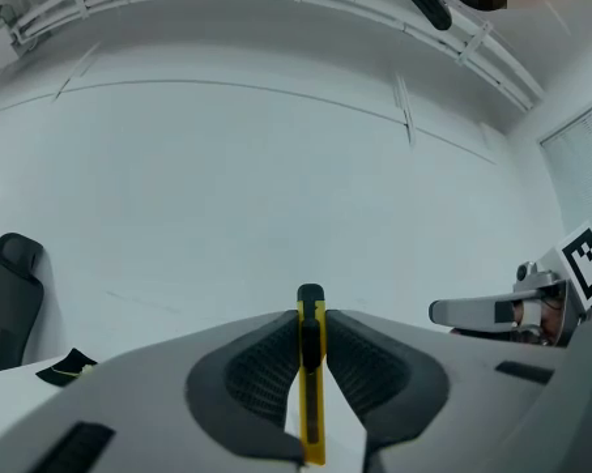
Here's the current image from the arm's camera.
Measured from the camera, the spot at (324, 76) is 0.964 meters away.
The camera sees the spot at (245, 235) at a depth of 0.704 meters.
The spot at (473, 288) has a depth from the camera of 0.784 meters.
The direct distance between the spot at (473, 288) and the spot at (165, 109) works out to 1.813 meters.
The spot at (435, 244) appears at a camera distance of 0.802 meters.
